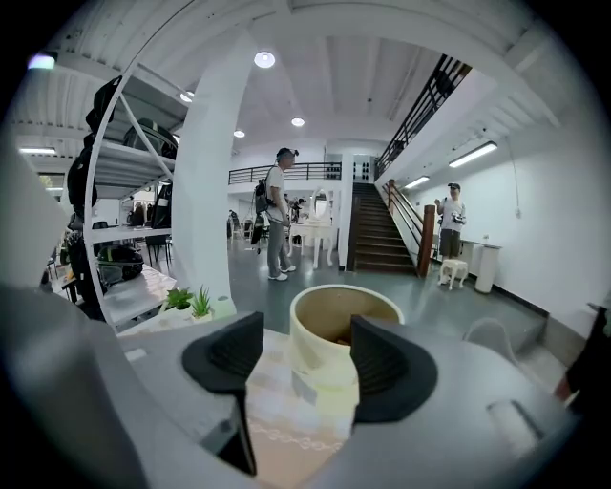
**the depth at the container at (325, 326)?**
0.30 m

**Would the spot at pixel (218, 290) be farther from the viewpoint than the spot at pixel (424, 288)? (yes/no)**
no

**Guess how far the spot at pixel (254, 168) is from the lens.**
5.49 m

